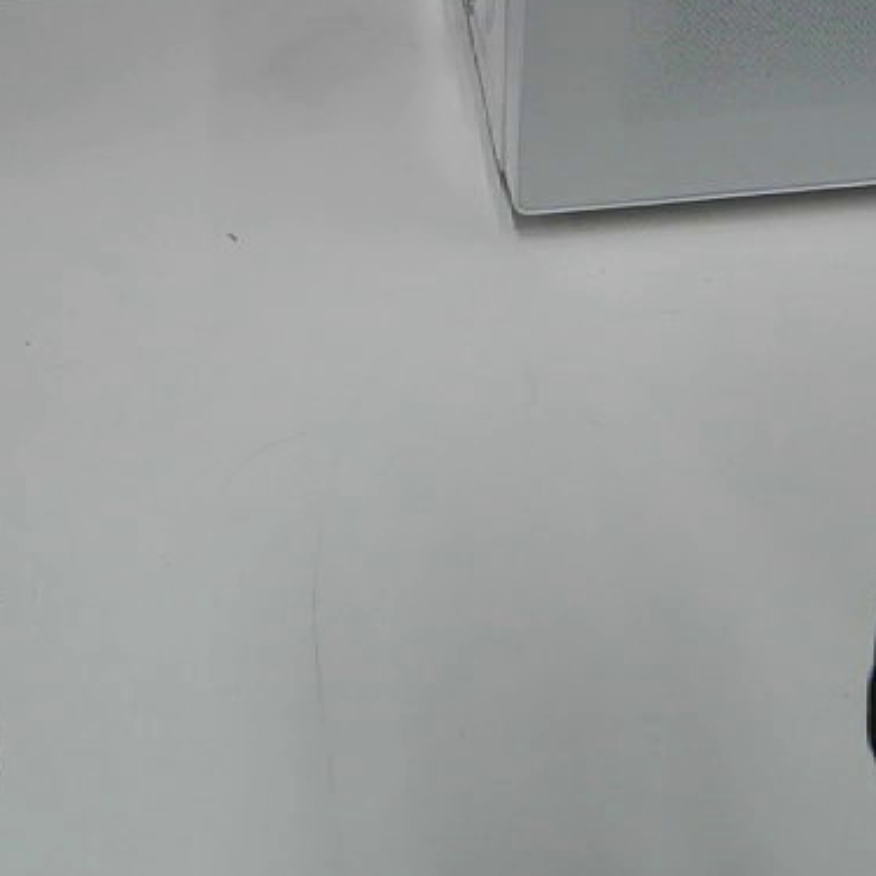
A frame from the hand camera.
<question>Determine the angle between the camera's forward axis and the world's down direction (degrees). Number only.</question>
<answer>40</answer>
